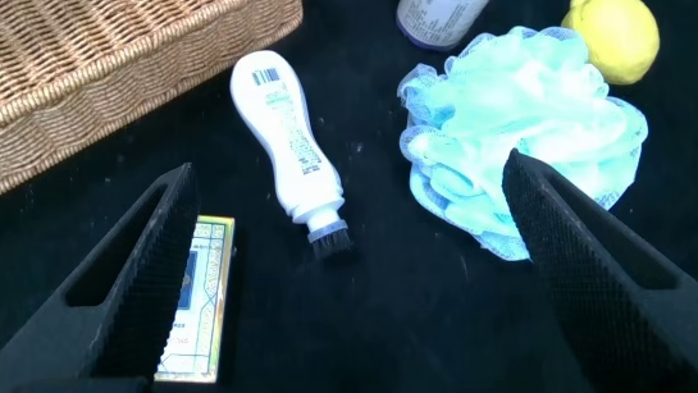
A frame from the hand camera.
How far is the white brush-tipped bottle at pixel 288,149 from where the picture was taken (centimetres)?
The white brush-tipped bottle at pixel 288,149 lies at roughly 26.5 cm from the camera.
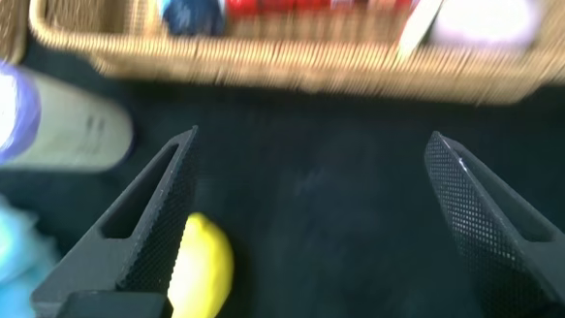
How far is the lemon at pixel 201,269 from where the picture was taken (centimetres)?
The lemon at pixel 201,269 lies at roughly 22.7 cm from the camera.
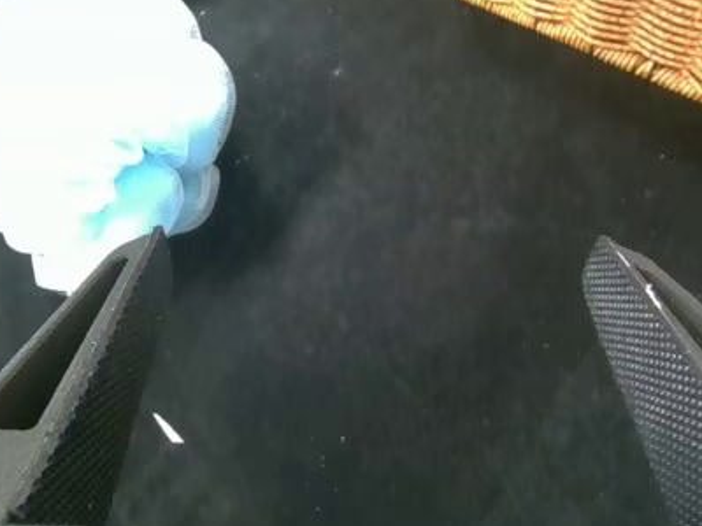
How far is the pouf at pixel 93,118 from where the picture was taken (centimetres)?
The pouf at pixel 93,118 lies at roughly 23.6 cm from the camera.
